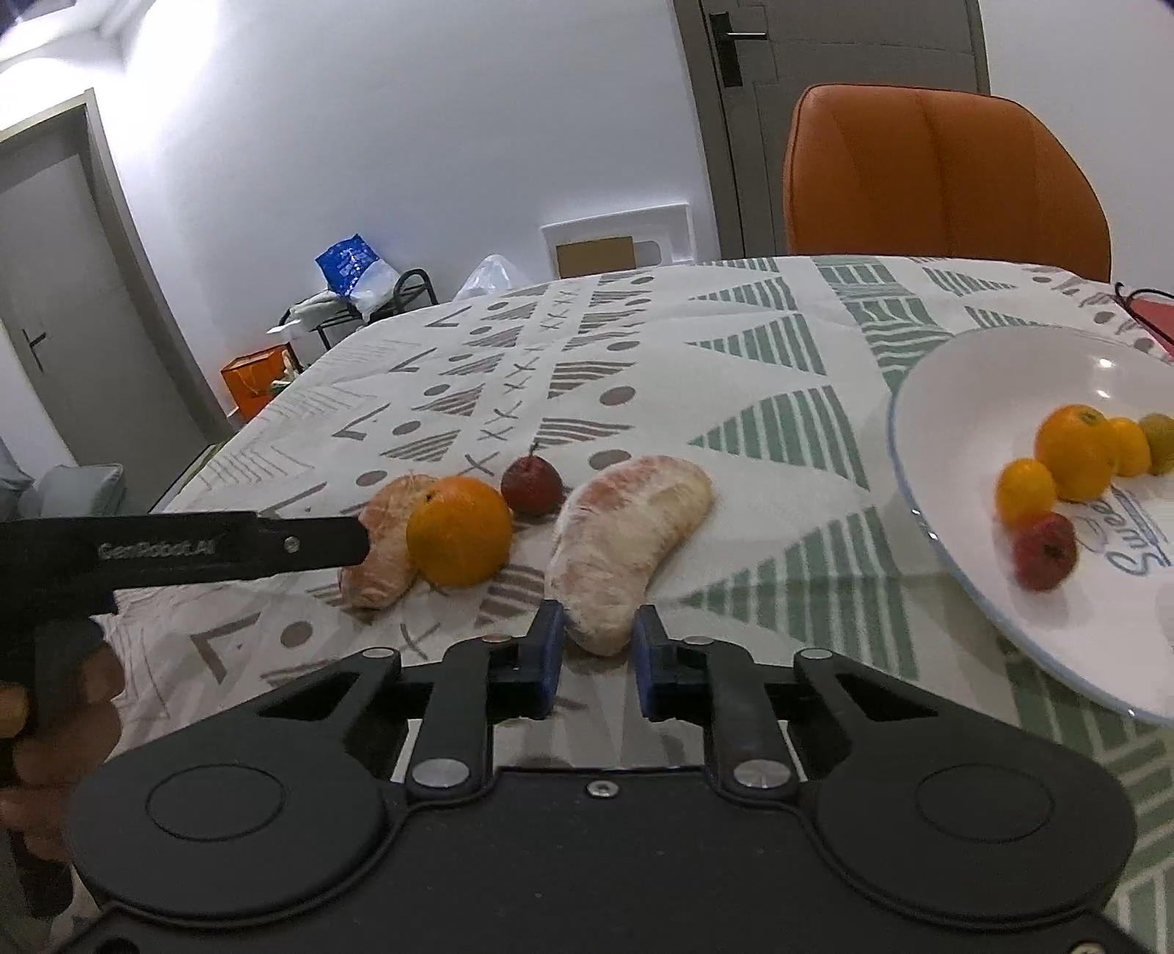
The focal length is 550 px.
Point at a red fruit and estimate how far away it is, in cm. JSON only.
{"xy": [1045, 551], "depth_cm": 12.5}
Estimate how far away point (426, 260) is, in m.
1.726
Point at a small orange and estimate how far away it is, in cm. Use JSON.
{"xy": [462, 525], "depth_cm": 19.1}
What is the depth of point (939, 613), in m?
0.146
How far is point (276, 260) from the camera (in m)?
1.791
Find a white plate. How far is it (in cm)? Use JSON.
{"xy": [968, 409], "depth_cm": 18.5}
